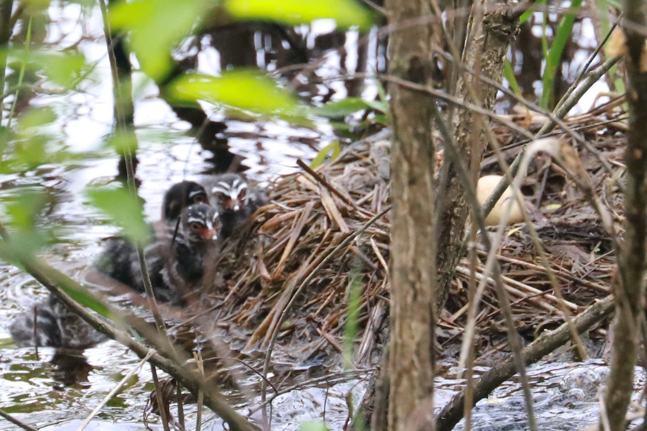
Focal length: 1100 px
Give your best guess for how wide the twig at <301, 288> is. 0.3 cm
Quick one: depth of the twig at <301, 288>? 87.5 cm
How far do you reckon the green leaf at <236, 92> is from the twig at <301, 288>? 36.2 cm
